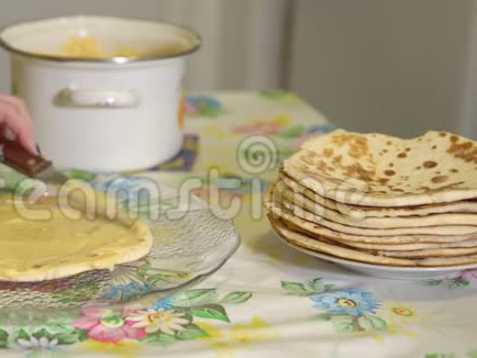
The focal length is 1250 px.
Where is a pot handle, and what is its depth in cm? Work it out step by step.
Location: (97, 98)
Edge pixels: (54, 98), (140, 99)
Size in the image = √((140 - 54)² + (99 - 98)²) = 86 px
Actual size ≈ 8.6 cm
Depth = focal length × actual size / size in the image = 1250 × 8.6 / 86 = 125.0 cm
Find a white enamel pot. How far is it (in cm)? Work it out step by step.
Location: (101, 91)
Edge pixels: (0, 43), (180, 118)
Size in the image = √((180 - 0)² + (118 - 43)²) = 195 px
Actual size ≈ 20.0 cm
Depth = focal length × actual size / size in the image = 1250 × 20.0 / 195 = 128.2 cm
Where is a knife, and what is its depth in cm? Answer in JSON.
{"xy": [19, 158], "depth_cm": 115.2}
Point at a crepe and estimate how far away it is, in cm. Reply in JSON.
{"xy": [40, 244], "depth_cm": 104.4}
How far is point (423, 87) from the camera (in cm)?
167.3
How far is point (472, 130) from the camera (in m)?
1.552
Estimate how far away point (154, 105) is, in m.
1.284
